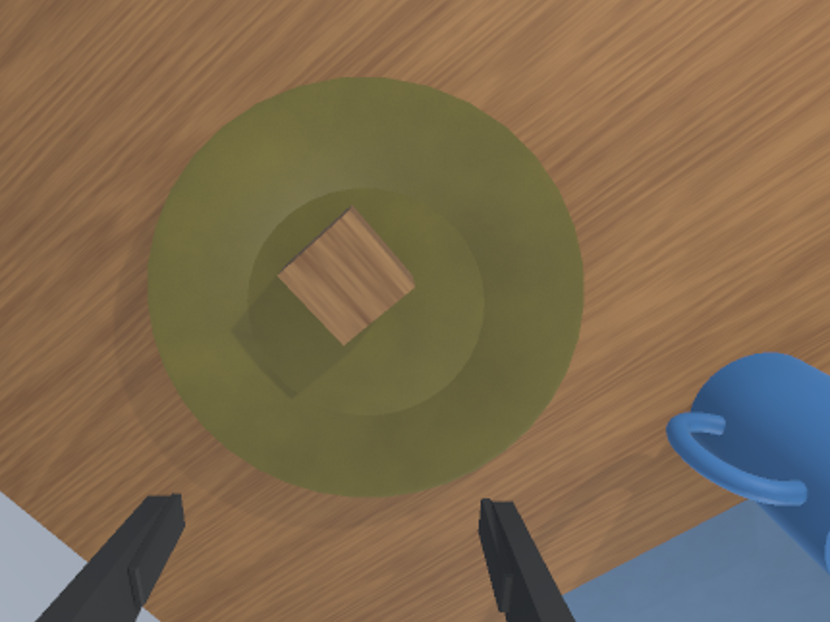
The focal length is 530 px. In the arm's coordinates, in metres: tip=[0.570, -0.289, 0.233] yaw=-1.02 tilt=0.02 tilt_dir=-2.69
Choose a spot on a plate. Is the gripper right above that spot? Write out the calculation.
Plate: pixel (423, 352)
Spot straight below the gripper: (357, 321)
Gap right in the image: about 0.034 m
Gap up in the image: about -0.025 m
Image right, in the arm's axes = (cos(yaw), sin(yaw)) = (cos(-1.02), sin(-1.02)) = (0.523, -0.852)
Image up, in the arm's axes = (-sin(yaw), cos(yaw)) = (0.852, 0.523)
Move = gap right * image right + gap up * image up = 0.034 * (0.523, -0.852) + (-0.025) * (0.852, 0.523) = (-0.004, -0.042) m
New position = tip + move = (0.570, -0.289) + (-0.004, -0.042) = (0.566, -0.331) m
Distance to move = sqrt((-0.004)^2 + (-0.042)^2) = 0.042 m
Lined up (within 0.02 m)? 0.042 >= 0.02, so no
